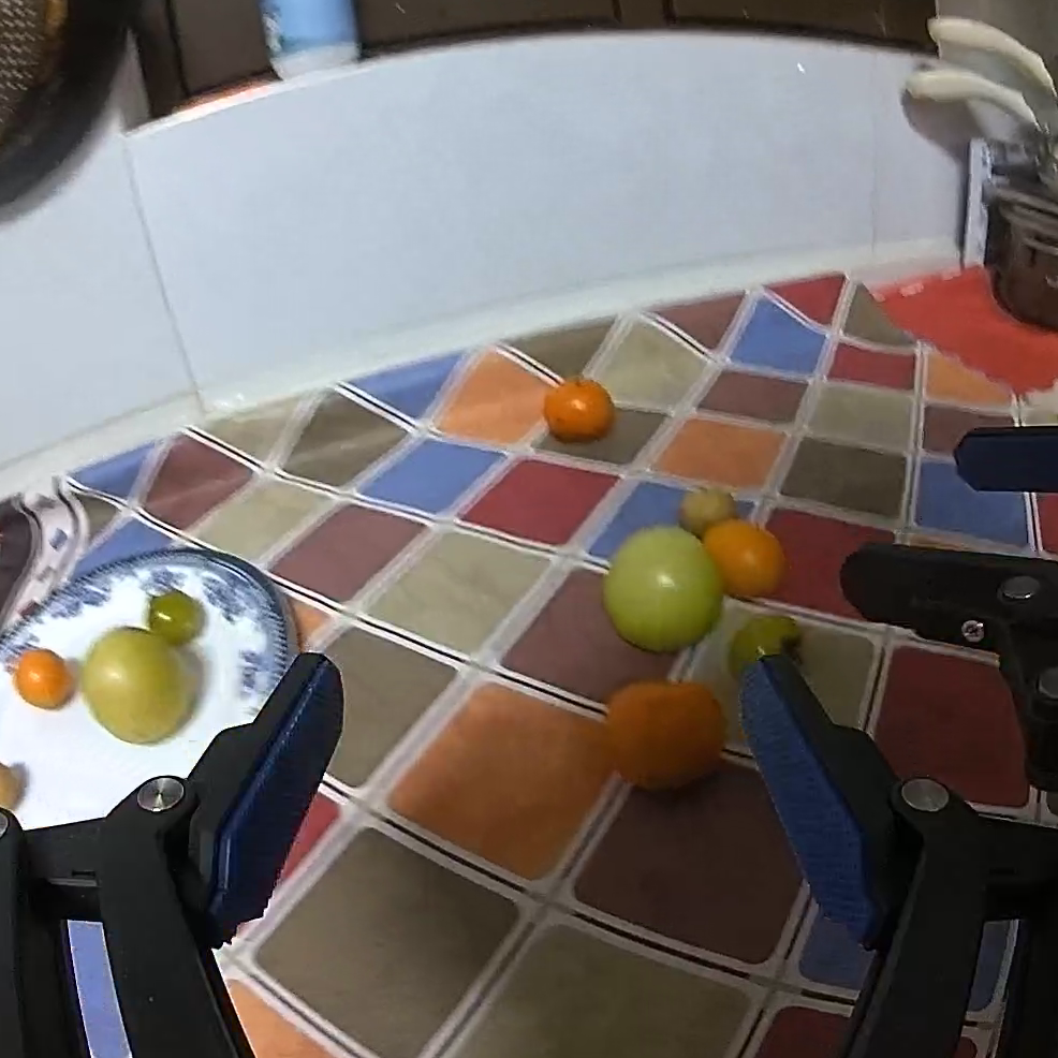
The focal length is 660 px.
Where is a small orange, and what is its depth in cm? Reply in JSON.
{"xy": [746, 559], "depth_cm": 26.6}
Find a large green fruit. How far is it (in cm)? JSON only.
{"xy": [137, 686], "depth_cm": 22.4}
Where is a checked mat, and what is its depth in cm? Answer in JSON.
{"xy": [443, 997], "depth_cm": 15.4}
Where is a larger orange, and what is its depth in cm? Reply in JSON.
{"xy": [665, 734], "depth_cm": 19.4}
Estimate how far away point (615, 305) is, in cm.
47.3
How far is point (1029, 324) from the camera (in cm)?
48.5
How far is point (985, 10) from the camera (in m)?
0.431
